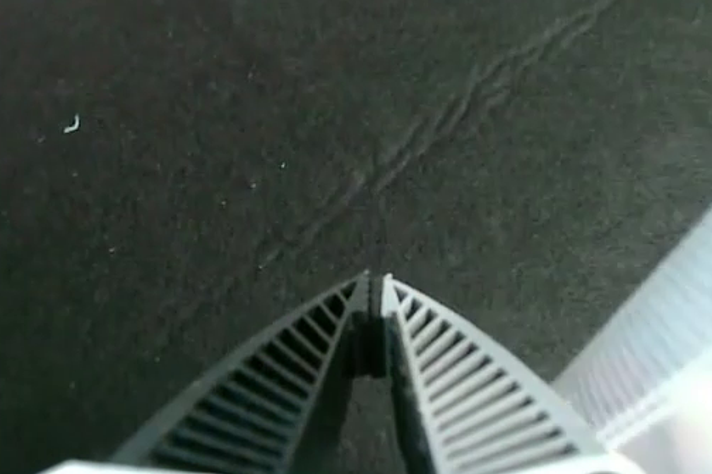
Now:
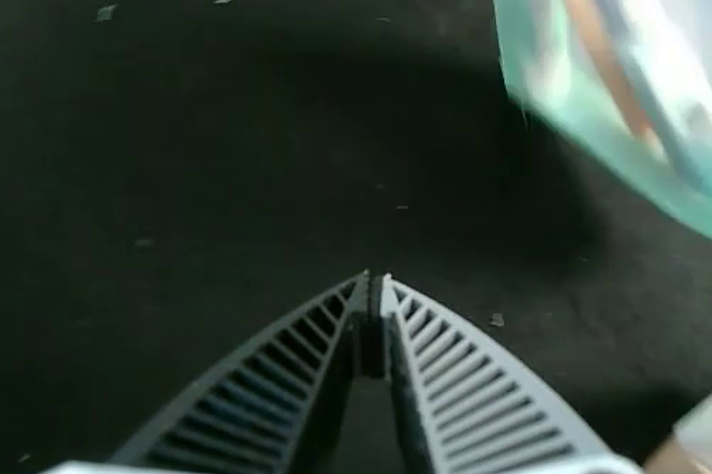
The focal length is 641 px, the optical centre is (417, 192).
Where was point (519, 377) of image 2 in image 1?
on the gripper
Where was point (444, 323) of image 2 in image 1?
on the gripper
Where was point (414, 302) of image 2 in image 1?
on the gripper
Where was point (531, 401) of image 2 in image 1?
on the gripper
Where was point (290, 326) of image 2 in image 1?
on the gripper
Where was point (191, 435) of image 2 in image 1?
on the gripper
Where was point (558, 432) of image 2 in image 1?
on the gripper
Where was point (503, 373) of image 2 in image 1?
on the gripper
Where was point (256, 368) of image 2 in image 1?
on the gripper
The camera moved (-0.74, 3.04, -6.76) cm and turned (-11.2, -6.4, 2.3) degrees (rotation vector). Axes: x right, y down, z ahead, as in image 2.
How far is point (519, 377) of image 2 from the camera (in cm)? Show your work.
Match in image 1: it moves with the camera, so can't triangulate
Depth ≈ 9.8 cm
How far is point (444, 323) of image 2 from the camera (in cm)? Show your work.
Match in image 1: it moves with the camera, so can't triangulate
Depth ≈ 11.6 cm
